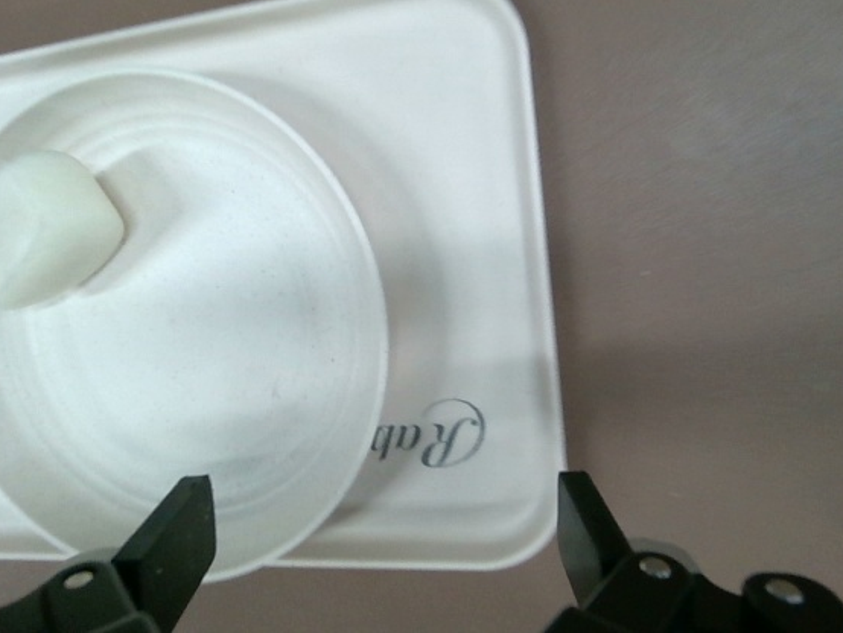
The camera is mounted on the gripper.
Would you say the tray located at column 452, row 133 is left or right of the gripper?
Right for the tray located at column 452, row 133.
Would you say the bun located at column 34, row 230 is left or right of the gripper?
Left for the bun located at column 34, row 230.
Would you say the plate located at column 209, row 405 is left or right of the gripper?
Left for the plate located at column 209, row 405.
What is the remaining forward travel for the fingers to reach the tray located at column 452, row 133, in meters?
Approximately 0.066 meters.
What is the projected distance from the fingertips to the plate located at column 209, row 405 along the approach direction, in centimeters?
Looks like 8.4 centimeters.
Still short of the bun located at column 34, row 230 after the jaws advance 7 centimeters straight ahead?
No
